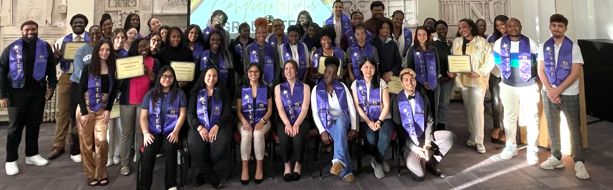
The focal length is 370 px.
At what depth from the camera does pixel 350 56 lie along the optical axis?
159 inches

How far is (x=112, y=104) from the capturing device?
3299 mm

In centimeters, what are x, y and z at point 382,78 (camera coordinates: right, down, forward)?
(84, -19, 406)

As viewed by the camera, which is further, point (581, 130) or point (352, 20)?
point (352, 20)

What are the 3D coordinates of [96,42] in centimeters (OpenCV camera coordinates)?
(-208, -52, 364)

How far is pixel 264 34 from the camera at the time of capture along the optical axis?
4051 mm

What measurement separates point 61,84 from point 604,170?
223 inches

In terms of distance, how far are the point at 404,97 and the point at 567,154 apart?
6.51 feet

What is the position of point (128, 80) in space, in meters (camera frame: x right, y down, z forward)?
(-1.67, -0.14, 3.45)

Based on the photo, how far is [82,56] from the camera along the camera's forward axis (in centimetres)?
355

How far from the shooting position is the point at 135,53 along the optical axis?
143 inches

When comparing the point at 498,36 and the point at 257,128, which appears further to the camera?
the point at 498,36

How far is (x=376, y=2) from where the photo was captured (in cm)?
491

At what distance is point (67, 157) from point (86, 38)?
1374 mm

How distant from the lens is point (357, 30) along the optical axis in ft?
13.2

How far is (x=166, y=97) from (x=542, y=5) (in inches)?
261

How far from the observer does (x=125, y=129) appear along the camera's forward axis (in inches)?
139

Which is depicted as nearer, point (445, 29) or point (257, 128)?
point (257, 128)

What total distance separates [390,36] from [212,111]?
7.74ft

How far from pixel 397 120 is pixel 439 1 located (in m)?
5.03

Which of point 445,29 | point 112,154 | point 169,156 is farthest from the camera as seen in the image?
point 445,29

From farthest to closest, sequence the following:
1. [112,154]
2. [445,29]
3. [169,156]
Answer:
[445,29]
[112,154]
[169,156]

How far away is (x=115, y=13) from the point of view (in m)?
6.96
